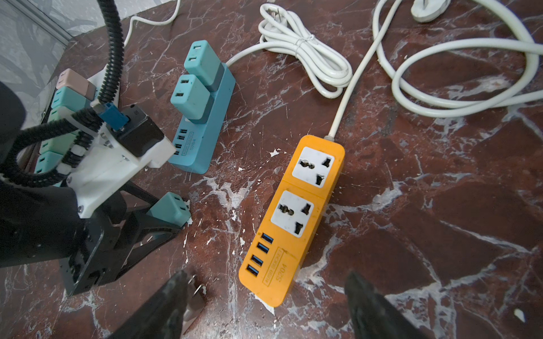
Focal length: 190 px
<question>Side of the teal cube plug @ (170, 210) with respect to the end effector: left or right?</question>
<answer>left</answer>
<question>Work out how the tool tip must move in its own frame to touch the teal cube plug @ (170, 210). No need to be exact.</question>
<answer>left by 0.12m; down by 0.06m; forward by 0.14m</answer>
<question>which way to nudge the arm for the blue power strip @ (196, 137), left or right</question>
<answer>left</answer>
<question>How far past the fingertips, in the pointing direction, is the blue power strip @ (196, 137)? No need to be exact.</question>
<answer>approx. 0.19m</answer>
